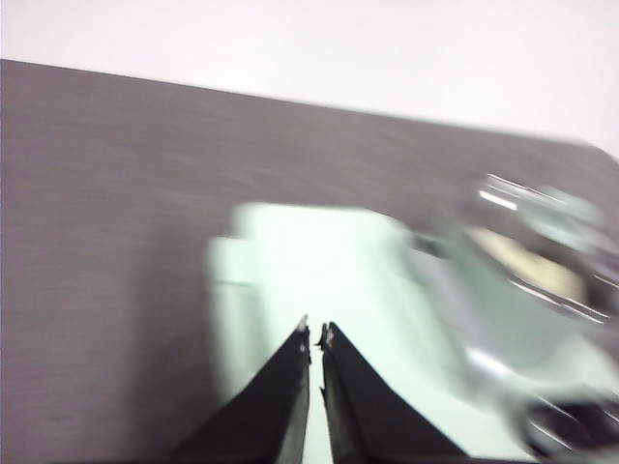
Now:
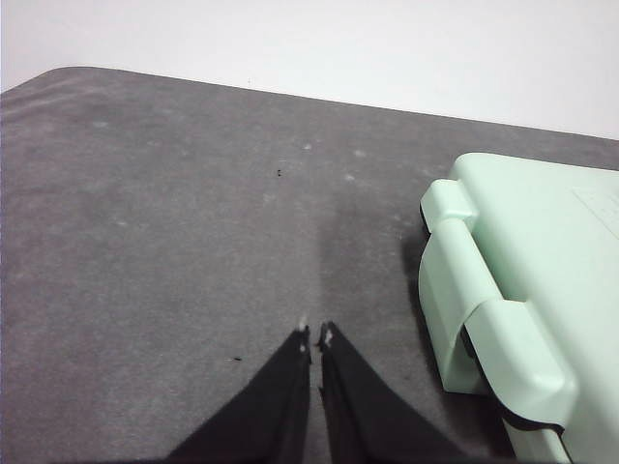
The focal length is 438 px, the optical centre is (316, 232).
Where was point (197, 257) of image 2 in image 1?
[9, 315]
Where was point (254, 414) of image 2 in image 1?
on the gripper
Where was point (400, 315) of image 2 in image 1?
[199, 347]
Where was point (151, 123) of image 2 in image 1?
out of view
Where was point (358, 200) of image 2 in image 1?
[175, 222]
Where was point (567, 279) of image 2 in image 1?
hidden
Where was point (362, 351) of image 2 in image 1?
[161, 389]
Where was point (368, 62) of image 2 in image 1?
[195, 46]
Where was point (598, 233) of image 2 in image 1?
[328, 294]
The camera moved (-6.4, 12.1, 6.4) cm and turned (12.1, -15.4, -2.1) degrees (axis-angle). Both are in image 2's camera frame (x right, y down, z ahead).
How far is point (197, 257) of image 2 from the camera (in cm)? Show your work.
Same point in image 1: (9, 315)
Lens distortion: small
Without the rotation = (9, 315) rotated by (-12.1, 15.4, 2.1) degrees = (144, 389)
Disparity in y = 389 - 257 = 132 px
Pixels from centre = 389 - 232 = 157 px
Depth = (focal length × move down - pixels from centre × move ahead) / disparity = (438 × 12.1 - 157 × 6.4) / 132 = (5299.8 - 1004.8) / 132 = 4295 / 132 = 32.5 cm
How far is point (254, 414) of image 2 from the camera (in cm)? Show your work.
Same point in image 1: it moves with the camera, so can't triangulate
Depth ≈ 7.8 cm
